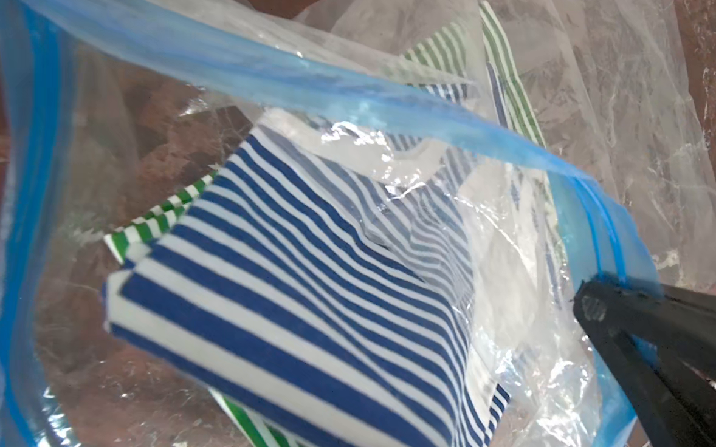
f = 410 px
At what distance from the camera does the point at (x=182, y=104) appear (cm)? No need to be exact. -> 24 cm
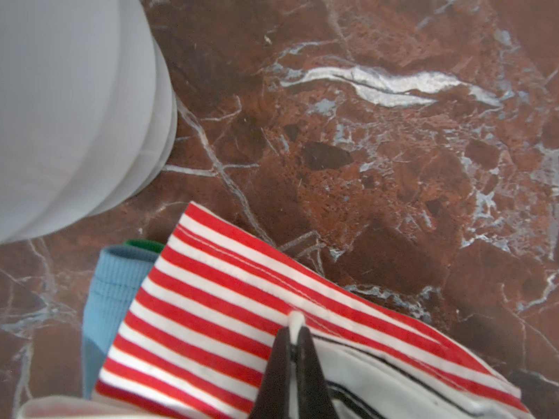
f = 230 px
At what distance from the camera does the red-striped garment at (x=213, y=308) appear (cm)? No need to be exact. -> 10 cm
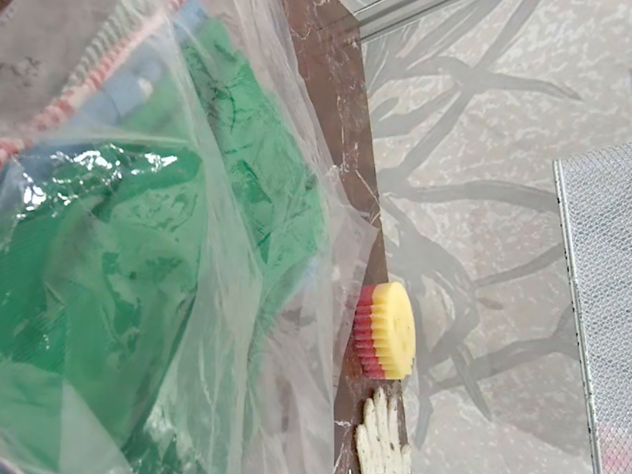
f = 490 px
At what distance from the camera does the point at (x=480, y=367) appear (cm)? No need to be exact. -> 73 cm
